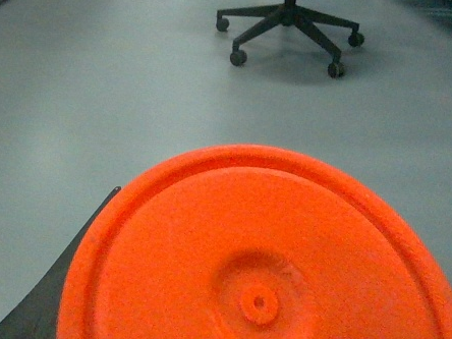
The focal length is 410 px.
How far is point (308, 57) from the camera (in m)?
1.671
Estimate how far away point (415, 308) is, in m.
0.069
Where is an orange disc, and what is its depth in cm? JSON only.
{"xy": [237, 245], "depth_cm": 7.9}
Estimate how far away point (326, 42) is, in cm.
154.9
